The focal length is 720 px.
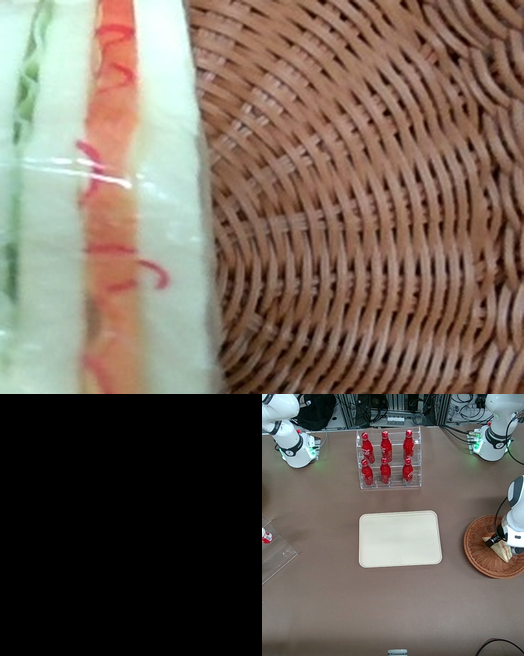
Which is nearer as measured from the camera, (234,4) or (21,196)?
(21,196)

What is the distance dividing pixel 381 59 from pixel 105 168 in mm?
99

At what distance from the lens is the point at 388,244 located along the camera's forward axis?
0.699 ft

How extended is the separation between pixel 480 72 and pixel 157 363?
0.125m

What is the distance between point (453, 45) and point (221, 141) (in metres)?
0.069

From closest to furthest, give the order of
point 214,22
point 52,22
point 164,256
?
point 164,256 < point 52,22 < point 214,22

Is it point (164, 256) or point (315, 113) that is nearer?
point (164, 256)

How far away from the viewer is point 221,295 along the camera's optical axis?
0.211 metres

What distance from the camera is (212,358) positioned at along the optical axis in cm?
14.4

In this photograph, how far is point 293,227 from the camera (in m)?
0.211

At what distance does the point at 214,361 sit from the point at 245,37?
9.5cm

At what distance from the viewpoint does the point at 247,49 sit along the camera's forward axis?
20.2 cm

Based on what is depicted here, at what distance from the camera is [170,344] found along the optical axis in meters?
0.133

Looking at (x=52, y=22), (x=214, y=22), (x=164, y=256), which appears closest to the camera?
(x=164, y=256)

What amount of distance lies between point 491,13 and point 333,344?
0.102m

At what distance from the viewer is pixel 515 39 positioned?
192 mm

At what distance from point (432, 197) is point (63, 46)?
11.5 cm

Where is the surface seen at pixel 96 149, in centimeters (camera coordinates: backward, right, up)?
(-13.8, -3.3, 0.9)

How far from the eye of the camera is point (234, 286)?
8.30 inches

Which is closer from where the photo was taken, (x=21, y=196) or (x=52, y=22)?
(x=21, y=196)

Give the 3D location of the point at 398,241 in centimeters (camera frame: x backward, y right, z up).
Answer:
(-21.4, 3.9, -1.3)

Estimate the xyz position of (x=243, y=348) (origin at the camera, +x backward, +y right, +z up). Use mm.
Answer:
(-215, -6, -46)

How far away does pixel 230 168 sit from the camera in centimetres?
20.6
